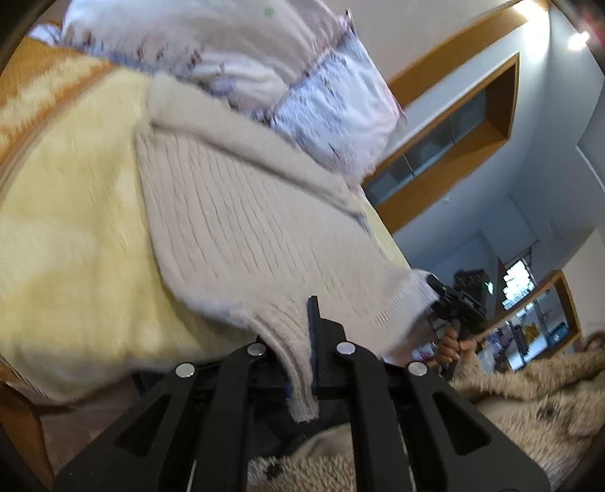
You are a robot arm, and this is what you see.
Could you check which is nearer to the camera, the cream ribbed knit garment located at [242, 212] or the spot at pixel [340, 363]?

The spot at pixel [340, 363].

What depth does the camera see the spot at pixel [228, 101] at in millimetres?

Approx. 358 mm.

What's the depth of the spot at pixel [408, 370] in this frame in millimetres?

Approx. 63 mm.

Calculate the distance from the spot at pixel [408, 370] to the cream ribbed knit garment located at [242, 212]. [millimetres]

Approx. 175 mm.

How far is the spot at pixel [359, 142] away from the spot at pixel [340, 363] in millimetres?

Approx. 628 mm.

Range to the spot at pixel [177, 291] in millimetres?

Approx. 111 mm.

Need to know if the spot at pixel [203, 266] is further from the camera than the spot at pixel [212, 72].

No.

